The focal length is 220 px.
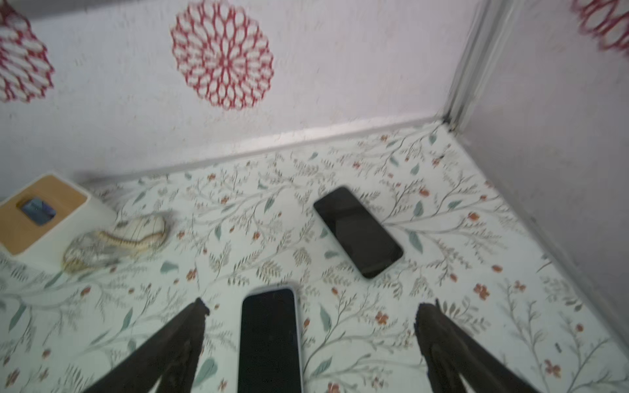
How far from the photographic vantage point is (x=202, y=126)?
48.7cm

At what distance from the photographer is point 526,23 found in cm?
34.2

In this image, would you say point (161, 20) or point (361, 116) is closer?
point (161, 20)

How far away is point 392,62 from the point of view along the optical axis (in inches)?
17.16

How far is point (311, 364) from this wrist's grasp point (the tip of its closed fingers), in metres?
0.21

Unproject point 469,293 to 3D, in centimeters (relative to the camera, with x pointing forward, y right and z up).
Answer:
(27.5, 19.7, -11.9)

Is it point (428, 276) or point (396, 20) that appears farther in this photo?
point (396, 20)

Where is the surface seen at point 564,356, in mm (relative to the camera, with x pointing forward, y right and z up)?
(230, 265, -161)

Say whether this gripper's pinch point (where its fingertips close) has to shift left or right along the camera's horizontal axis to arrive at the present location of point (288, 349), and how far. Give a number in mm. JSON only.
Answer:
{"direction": "left", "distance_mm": 29}

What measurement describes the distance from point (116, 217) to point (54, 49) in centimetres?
27.4

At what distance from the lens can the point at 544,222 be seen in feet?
1.17

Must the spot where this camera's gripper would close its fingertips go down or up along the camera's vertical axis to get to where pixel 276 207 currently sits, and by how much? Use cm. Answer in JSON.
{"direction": "up", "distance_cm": 2.5}

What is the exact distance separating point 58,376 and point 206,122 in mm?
426

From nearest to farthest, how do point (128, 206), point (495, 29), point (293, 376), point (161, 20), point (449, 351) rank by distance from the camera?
point (449, 351) → point (293, 376) → point (161, 20) → point (495, 29) → point (128, 206)

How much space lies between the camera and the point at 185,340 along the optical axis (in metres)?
0.08

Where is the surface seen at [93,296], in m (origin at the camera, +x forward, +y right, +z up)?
(0.341, -0.341, -0.151)

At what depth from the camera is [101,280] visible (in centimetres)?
35.5

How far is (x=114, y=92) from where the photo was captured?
0.41 m

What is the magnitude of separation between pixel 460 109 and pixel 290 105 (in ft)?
1.24

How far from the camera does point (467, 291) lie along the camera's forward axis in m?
0.28

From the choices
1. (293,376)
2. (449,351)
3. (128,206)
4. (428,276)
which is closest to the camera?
(449,351)

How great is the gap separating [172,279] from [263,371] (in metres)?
0.19

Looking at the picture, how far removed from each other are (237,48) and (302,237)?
1.096ft

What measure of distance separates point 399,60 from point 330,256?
0.38m

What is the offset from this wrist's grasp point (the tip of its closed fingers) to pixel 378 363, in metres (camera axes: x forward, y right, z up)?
(0.151, 0.074, -0.128)

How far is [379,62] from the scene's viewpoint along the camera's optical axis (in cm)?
43.4

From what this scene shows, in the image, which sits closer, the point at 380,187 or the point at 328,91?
the point at 380,187
